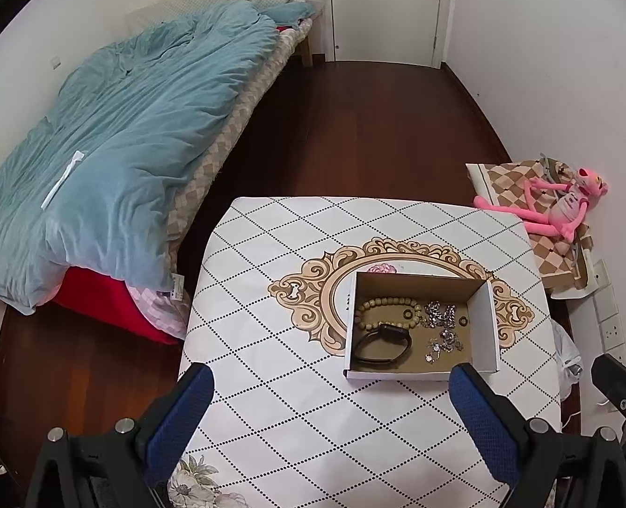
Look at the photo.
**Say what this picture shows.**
An open box of jewelry and a black wristband sits on a cloth-covered table in a bedroom, with gripper jaws in the foreground.

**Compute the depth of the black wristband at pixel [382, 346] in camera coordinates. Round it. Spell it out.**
Thirty-five centimetres

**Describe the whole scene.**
A table with a white patterned cloth stands in a room with a dark wooden floor, holding an open box with a beaded bracelet, silvery jewelry and a black wristband. A bed with a blue quilt is on the left, and a pink plush toy rests on a checkered bag by the wall on the right. Black and blue gripper parts reach in from the bottom of the view.

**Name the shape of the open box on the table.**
Rectangular

